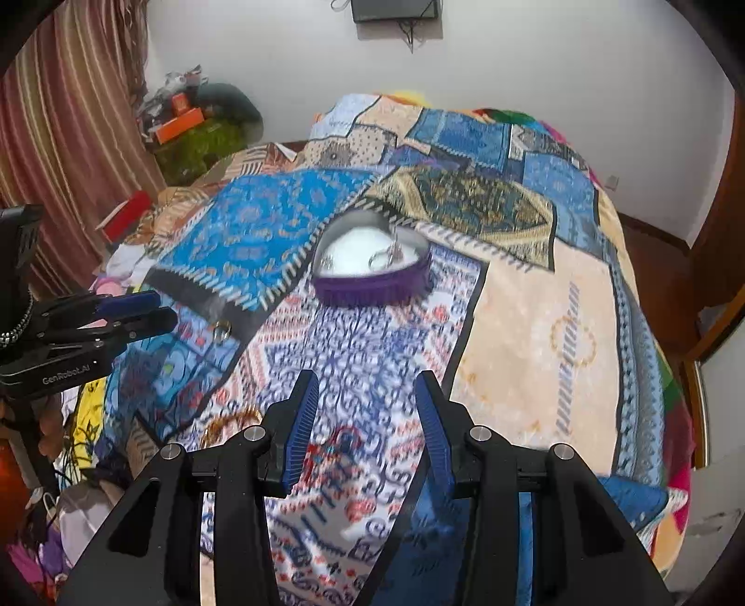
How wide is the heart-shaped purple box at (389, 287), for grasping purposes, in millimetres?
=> 96 mm
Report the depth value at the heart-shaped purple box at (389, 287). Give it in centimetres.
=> 22 cm
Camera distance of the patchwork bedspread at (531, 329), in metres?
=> 0.22 m
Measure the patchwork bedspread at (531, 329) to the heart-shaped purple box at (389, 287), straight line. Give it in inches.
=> 5 in
